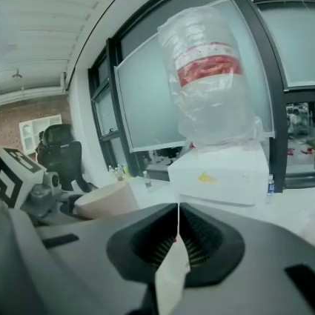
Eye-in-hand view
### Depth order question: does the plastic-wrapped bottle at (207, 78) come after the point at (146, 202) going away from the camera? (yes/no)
No

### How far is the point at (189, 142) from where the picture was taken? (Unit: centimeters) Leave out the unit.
39.1

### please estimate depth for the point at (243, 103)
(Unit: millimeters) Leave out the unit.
220

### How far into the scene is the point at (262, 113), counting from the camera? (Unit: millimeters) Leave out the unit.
510

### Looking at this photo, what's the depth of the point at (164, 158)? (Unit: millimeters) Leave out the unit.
1369

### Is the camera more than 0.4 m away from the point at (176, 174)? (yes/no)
No

